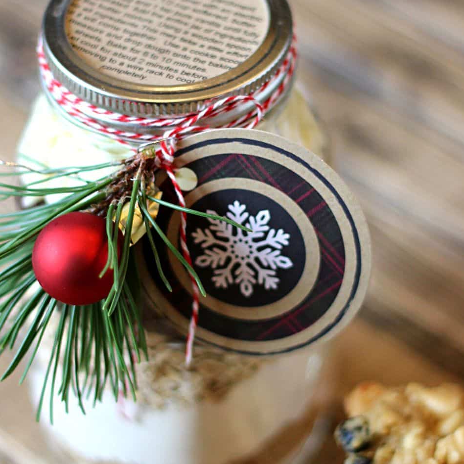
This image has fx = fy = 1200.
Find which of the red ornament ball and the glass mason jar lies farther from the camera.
The glass mason jar.
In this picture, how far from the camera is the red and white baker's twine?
About 33.0 cm.
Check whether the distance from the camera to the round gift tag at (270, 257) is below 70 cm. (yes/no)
Yes.
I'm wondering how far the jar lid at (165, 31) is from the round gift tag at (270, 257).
About 7.5 cm.
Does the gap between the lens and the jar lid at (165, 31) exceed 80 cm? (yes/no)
No.
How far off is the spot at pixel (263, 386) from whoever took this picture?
About 39.4 cm.
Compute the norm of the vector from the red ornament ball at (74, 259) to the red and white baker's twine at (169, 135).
About 4.6 cm.
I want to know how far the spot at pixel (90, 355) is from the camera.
About 34.8 cm.
